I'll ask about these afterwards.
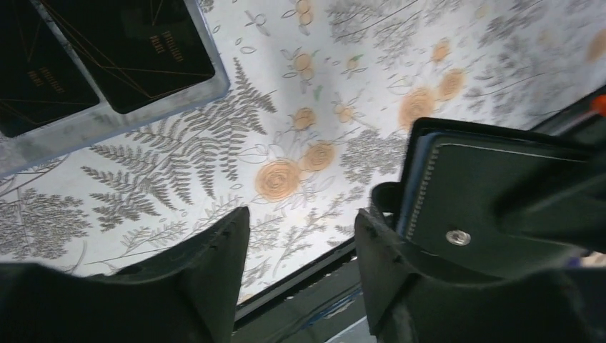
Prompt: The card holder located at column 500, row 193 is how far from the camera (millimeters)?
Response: 133

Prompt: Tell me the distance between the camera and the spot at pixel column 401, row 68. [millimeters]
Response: 262

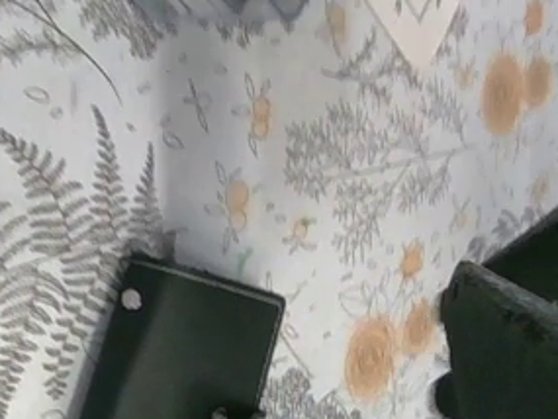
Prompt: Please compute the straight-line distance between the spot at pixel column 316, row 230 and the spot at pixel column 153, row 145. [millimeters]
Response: 102

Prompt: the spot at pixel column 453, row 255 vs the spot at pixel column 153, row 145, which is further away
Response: spot at pixel column 453, row 255

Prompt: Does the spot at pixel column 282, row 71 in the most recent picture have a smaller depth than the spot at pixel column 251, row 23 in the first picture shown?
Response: no

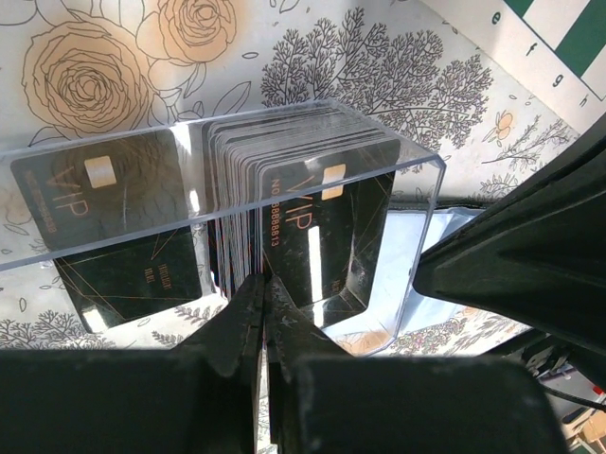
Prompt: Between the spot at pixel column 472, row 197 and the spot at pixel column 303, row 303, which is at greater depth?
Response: spot at pixel column 472, row 197

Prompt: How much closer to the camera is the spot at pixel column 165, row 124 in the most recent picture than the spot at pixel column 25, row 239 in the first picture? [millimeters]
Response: 63

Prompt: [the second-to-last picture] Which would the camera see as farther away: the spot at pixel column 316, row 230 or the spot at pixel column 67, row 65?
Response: spot at pixel column 316, row 230

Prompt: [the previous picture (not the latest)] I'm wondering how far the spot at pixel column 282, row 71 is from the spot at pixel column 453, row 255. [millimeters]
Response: 169

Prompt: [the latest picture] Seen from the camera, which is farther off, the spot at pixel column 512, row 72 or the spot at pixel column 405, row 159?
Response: spot at pixel column 512, row 72

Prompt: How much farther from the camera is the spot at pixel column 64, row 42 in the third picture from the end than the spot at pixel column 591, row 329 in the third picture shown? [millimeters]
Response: 28

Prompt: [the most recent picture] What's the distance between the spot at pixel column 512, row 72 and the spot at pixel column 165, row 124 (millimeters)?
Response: 177

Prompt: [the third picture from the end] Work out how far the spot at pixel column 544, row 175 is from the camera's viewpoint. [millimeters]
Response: 125

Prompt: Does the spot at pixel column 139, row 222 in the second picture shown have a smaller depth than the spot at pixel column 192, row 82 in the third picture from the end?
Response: no

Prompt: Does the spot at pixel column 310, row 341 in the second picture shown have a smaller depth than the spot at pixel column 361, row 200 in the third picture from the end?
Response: no

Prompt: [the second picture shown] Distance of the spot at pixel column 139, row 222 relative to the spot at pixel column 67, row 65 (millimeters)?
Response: 63

